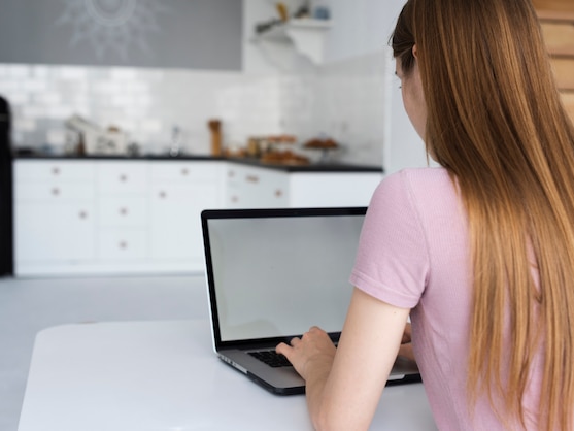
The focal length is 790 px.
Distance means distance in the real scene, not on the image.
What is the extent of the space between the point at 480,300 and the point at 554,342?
10 centimetres

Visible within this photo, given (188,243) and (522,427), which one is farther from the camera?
(188,243)

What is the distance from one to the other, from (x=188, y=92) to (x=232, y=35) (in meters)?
0.60

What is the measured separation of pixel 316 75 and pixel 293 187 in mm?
1836

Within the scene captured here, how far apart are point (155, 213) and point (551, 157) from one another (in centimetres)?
521

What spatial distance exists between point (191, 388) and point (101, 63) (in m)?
5.54

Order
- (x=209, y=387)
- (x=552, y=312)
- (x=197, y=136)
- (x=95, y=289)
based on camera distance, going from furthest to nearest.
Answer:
1. (x=197, y=136)
2. (x=95, y=289)
3. (x=209, y=387)
4. (x=552, y=312)

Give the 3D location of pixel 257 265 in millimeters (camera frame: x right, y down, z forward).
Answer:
(-54, 90, 1416)

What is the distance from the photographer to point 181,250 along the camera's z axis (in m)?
6.03

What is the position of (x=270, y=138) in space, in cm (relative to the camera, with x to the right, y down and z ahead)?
(-12, -58, 597)

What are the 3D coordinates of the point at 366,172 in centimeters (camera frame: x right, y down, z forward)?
(46, -25, 457)

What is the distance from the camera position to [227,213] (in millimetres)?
1394

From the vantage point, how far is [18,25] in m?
6.13

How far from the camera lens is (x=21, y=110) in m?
6.21

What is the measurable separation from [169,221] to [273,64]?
5.40 feet

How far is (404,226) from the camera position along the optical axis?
903 millimetres

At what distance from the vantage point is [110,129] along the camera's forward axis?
6228mm

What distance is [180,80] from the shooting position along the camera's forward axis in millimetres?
6490

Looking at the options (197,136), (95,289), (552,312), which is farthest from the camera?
(197,136)

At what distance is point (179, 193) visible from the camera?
6010 millimetres

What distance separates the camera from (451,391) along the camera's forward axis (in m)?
0.97

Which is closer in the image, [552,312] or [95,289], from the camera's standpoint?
[552,312]

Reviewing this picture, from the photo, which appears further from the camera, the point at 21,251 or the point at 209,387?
the point at 21,251
